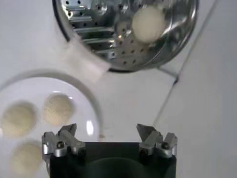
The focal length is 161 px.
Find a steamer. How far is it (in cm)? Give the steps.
Position in the image: (175, 33)
Edges: (64, 36), (190, 36)
Size in pixels = 190 - 64 = 126 px
Actual size ~ 25.1 cm
Distance = focal length * actual size / size in pixels = 161 * 25.1 / 126 = 32.1 cm
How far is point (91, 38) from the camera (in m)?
0.328
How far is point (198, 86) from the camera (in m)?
0.612
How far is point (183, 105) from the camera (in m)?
0.593
